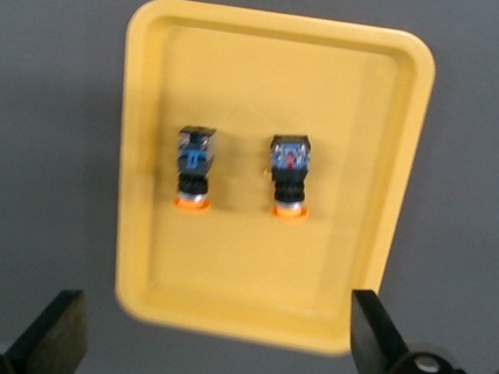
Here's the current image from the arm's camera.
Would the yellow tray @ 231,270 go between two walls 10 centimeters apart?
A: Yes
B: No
B
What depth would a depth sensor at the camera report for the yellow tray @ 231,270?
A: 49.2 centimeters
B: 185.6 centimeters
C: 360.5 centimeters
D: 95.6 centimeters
A
